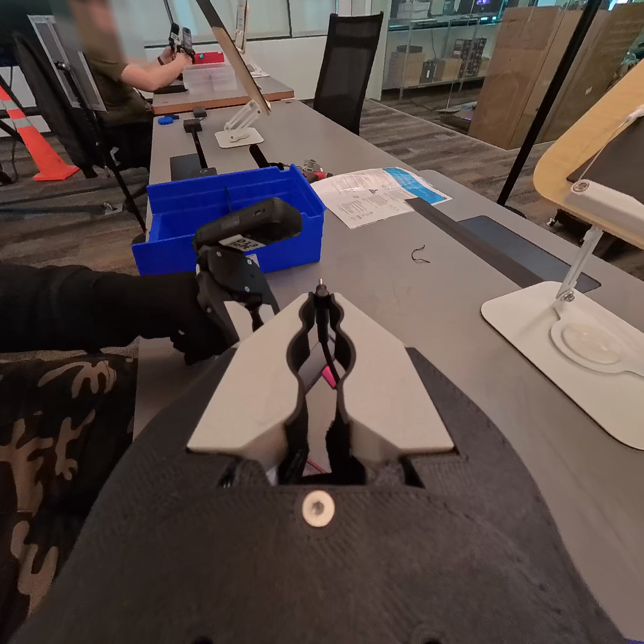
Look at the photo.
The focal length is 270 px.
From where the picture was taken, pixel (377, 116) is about 3768mm away.
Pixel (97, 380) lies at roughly 387mm from the camera.
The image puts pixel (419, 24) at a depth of 3844mm.
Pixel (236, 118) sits 1097mm from the camera.
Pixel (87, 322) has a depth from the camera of 285mm.
